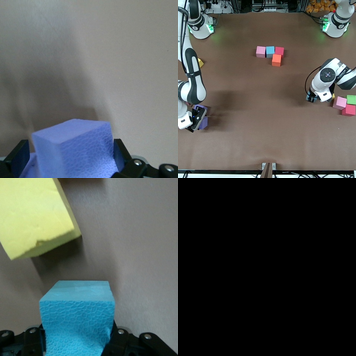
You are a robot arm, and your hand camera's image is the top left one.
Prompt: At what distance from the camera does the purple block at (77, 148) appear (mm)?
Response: About 122 millimeters

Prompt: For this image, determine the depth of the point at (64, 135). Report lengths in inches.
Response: About 5.1 inches

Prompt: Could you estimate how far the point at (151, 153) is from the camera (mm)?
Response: About 206 millimeters

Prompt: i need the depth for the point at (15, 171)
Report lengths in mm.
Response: About 114 millimeters

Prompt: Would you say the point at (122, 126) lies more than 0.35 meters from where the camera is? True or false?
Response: False

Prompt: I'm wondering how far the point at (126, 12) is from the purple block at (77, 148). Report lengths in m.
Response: About 0.196 meters

